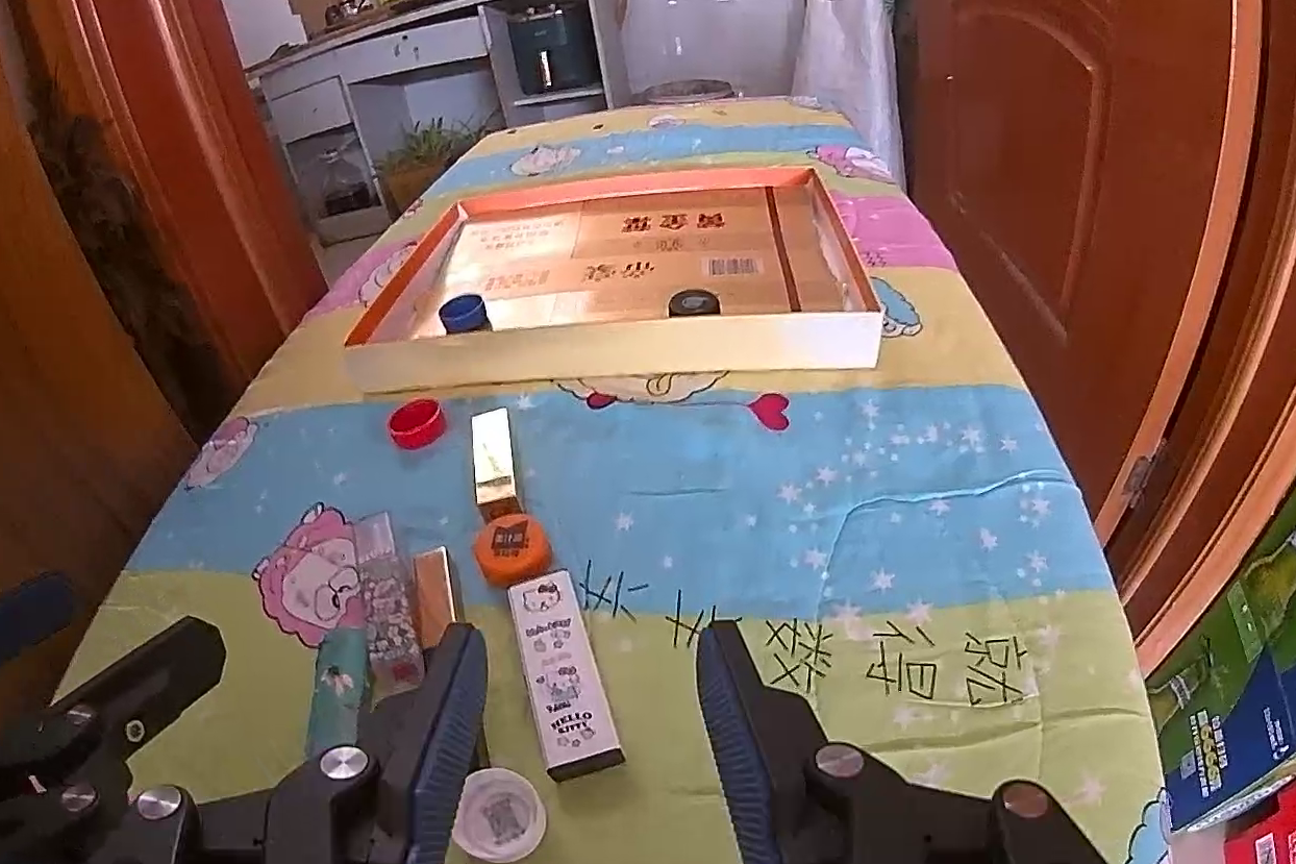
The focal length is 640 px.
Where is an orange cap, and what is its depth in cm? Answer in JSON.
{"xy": [513, 549], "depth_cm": 24.9}
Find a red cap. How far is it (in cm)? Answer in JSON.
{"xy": [419, 424], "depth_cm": 33.6}
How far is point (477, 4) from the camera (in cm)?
143.9
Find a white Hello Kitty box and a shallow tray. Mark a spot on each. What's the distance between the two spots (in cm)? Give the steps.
White Hello Kitty box: at (568, 680), depth ~ 20.6 cm
Shallow tray: at (604, 362), depth ~ 33.0 cm
Difference across the image ~ 12.8 cm
Depth difference = 33.0 - 20.6 = 12.4 cm
Distance = sqrt(difference across the image**2 + depth difference**2) = sqrt(12.8**2 + 12.4**2) = 17.8 cm
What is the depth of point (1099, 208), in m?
0.502
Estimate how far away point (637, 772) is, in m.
0.189
